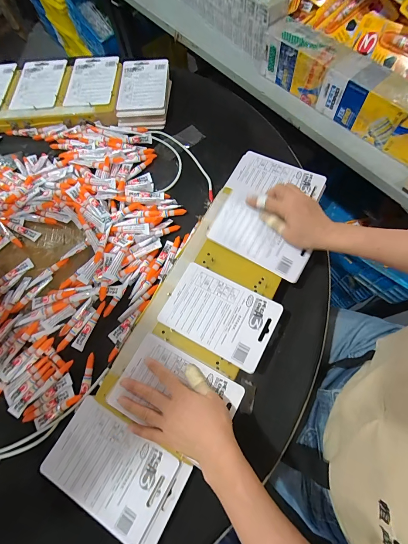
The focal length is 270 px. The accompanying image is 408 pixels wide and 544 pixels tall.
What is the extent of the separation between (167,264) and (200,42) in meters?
0.72

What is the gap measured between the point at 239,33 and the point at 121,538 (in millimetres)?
976

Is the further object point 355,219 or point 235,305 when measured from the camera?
point 355,219

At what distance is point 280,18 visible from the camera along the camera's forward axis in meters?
0.57

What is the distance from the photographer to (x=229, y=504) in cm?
28.0

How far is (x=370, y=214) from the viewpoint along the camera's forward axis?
826 millimetres

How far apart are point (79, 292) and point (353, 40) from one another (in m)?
0.76

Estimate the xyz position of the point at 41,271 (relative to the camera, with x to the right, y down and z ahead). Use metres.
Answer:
(-0.299, -0.001, 0.497)

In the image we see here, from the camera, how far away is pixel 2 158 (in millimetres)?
617

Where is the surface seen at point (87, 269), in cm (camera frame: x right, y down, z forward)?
(-20.3, -0.5, 47.1)

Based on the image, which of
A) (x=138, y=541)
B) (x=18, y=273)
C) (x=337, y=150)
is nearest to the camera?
(x=138, y=541)

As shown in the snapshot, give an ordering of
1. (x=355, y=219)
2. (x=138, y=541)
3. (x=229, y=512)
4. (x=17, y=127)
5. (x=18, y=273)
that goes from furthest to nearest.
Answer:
1. (x=355, y=219)
2. (x=17, y=127)
3. (x=18, y=273)
4. (x=138, y=541)
5. (x=229, y=512)

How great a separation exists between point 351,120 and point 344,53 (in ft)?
0.40

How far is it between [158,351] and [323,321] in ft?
0.89

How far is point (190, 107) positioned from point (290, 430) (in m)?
0.66

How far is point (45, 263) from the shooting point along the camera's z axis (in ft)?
1.65

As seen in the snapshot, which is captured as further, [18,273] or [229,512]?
[18,273]

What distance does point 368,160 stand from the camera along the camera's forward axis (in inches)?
21.59

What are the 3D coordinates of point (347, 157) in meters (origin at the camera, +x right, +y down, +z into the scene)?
(0.295, -0.236, 0.554)

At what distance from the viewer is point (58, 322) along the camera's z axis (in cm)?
45.2

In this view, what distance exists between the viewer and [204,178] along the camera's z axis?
21.84 inches

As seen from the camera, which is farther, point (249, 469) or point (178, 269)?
point (178, 269)

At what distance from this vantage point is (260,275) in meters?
0.43
